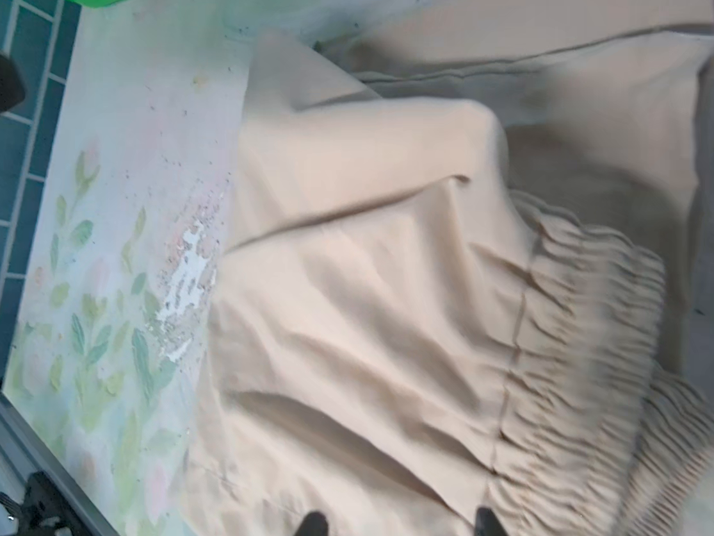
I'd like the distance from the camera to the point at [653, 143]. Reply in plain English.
It's about 6.8 inches away.
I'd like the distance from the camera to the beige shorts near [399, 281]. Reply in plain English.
It's about 7.0 inches away.
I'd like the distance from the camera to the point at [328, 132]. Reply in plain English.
It's about 7.9 inches away.
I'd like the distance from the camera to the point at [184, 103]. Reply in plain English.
It's about 15.8 inches away.
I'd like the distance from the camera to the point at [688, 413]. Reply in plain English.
It's about 5.3 inches away.
